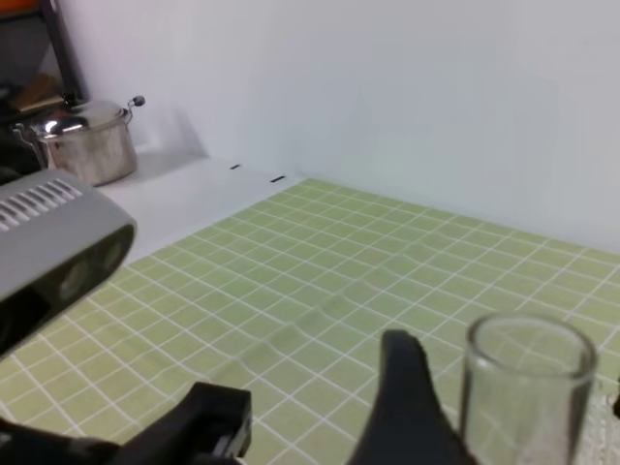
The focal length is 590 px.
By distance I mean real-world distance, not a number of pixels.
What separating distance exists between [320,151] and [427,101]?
10.26 inches

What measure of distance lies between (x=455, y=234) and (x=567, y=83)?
235 mm

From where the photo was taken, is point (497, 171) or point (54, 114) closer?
point (497, 171)

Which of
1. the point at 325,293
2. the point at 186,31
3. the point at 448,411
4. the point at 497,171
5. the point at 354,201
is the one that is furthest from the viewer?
the point at 186,31

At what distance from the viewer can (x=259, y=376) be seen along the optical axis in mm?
597

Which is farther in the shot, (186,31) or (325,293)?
(186,31)

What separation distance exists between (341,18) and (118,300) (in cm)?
52.6

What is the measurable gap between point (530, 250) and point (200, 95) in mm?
795

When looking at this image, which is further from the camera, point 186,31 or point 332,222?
point 186,31

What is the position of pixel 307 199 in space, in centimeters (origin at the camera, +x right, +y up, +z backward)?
(1.4, 8.5, -100.8)

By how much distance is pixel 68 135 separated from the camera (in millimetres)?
1197

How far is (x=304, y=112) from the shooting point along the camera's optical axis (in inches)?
41.03

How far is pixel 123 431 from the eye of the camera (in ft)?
1.807

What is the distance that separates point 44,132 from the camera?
1.212 meters

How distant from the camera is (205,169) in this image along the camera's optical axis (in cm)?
125.1

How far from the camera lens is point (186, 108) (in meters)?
1.332

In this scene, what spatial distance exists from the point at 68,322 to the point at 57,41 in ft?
4.092

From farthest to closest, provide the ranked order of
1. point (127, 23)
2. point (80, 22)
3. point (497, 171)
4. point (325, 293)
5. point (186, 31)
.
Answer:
point (80, 22)
point (127, 23)
point (186, 31)
point (497, 171)
point (325, 293)

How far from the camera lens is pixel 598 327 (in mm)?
598

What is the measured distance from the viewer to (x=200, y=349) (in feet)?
2.142

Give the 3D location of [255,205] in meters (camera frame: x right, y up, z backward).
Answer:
(-0.076, 0.074, -1.015)

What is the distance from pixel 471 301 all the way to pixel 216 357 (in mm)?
291

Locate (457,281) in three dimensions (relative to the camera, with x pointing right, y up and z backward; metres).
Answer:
(0.190, -0.039, -0.710)
